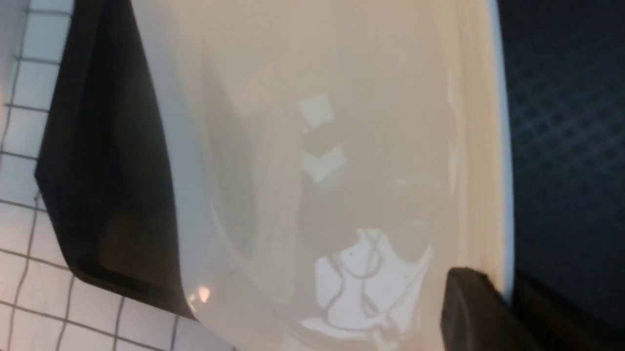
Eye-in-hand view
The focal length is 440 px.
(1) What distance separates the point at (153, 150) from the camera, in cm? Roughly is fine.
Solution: 32 cm
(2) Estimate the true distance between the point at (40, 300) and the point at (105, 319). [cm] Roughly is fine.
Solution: 6 cm
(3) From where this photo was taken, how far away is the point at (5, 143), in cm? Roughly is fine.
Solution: 37 cm
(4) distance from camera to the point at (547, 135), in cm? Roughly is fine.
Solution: 26 cm
